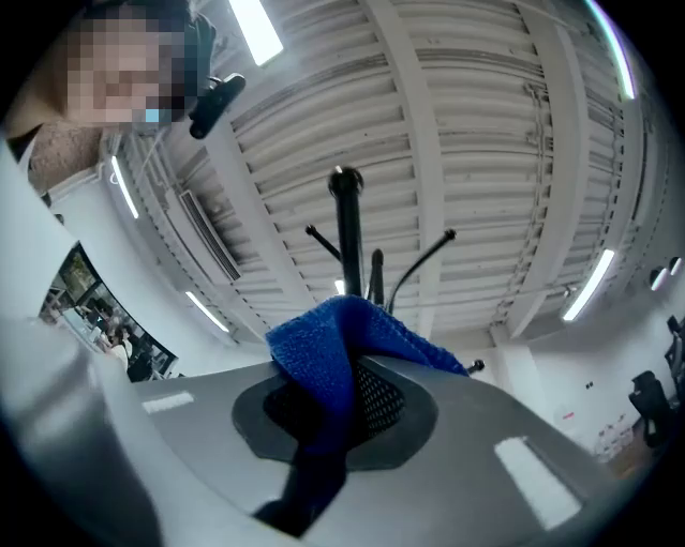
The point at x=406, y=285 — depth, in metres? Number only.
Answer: 2.055
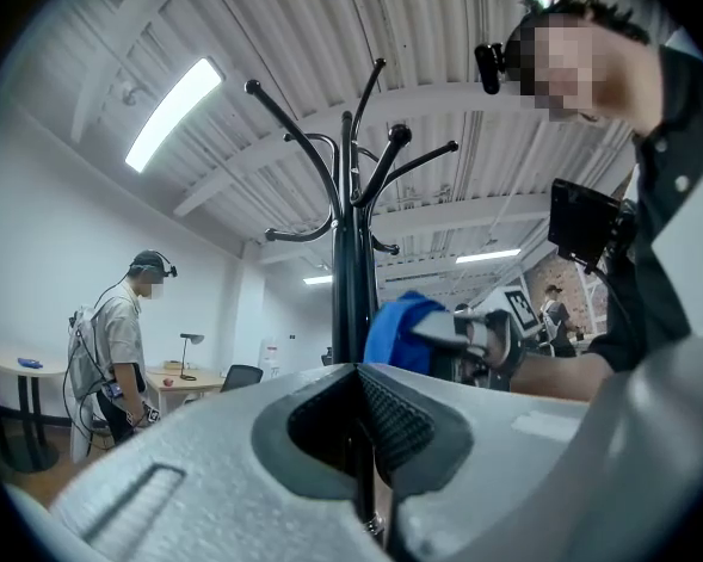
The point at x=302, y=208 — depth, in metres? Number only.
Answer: 2.459
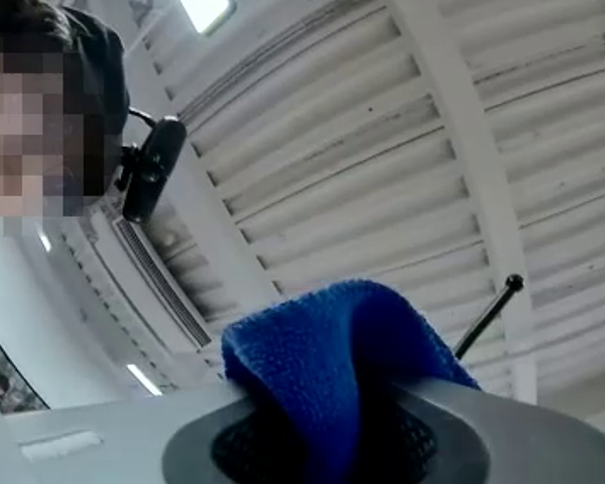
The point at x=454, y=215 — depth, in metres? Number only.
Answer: 1.438
